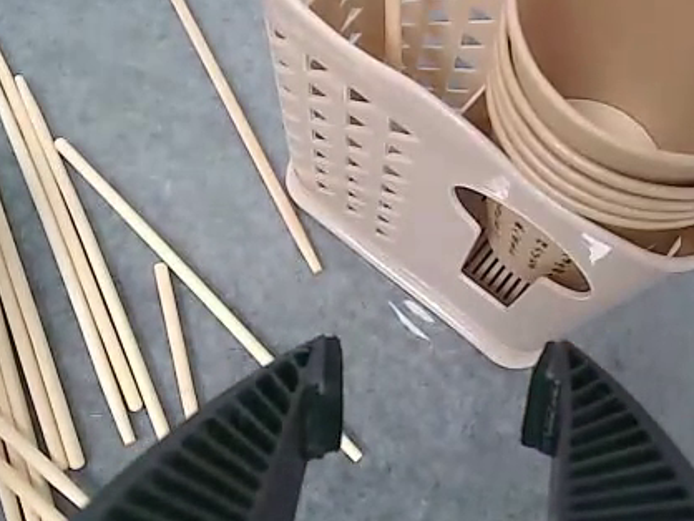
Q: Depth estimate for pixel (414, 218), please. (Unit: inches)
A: Approx. 10.3 in.
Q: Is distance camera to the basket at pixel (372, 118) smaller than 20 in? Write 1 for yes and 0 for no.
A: 1
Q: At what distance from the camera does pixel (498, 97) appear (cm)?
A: Approx. 17.4 cm.
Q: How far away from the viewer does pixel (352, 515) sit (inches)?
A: Approx. 12.1 in.
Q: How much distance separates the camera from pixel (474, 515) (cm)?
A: Approx. 30.7 cm.
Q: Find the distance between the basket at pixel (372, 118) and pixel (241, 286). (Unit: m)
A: Approx. 0.141 m.
